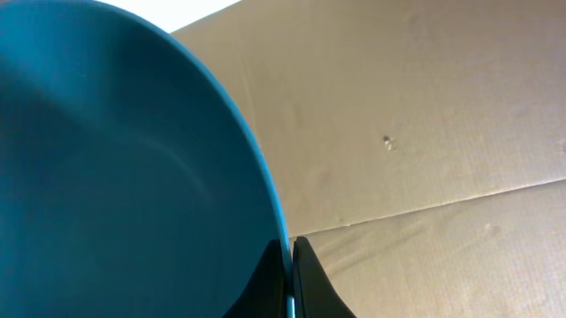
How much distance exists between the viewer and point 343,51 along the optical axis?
43.6cm

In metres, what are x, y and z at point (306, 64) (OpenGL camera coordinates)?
(0.041, 0.148, -0.455)

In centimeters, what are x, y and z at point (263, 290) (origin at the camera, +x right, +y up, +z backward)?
(-0.4, -3.0, -6.5)

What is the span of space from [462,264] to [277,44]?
0.436m

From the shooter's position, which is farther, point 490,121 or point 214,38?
point 214,38

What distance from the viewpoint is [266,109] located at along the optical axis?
0.480 metres

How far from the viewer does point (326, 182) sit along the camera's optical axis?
1.512 feet

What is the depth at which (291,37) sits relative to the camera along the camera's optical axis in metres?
0.459

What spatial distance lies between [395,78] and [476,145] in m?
0.144

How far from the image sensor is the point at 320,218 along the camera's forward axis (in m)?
0.468

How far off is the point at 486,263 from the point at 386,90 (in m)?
0.284

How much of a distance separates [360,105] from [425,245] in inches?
9.06

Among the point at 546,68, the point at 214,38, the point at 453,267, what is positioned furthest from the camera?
the point at 214,38

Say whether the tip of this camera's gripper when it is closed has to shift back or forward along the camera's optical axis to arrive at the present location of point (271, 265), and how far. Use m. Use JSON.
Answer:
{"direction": "back", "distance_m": 0.018}

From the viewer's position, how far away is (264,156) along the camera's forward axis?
19.17 inches

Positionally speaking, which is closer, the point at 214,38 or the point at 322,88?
the point at 322,88

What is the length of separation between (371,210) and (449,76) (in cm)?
22.2

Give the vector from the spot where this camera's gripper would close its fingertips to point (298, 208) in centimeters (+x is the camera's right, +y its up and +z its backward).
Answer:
(3.0, -5.0, -38.2)

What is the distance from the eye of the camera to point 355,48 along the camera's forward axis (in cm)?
43.1

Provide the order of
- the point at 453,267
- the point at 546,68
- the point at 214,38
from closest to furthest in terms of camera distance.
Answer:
the point at 546,68
the point at 453,267
the point at 214,38

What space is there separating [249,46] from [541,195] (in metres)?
0.474

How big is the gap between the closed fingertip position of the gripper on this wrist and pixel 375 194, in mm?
376

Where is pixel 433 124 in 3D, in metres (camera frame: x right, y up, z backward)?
(0.219, 0.048, -0.407)

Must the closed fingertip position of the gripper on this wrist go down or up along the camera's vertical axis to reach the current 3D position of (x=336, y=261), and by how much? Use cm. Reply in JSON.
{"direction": "down", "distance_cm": 13.5}

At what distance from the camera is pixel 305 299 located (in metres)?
0.061

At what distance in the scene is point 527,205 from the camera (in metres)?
0.382
